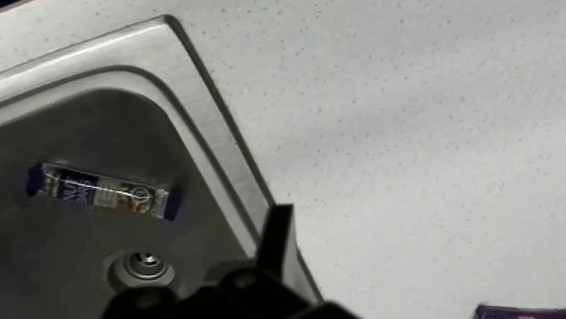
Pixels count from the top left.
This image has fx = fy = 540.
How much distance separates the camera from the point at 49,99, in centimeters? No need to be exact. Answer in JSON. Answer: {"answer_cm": 47}
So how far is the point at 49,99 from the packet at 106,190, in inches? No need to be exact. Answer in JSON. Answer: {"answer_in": 7}
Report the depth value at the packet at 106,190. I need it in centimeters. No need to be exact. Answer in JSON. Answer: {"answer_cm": 64}
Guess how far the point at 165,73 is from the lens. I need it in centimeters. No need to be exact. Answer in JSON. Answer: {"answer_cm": 46}
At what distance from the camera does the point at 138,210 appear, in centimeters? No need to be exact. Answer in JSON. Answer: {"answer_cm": 66}
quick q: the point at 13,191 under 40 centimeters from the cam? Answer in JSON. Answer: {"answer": false}
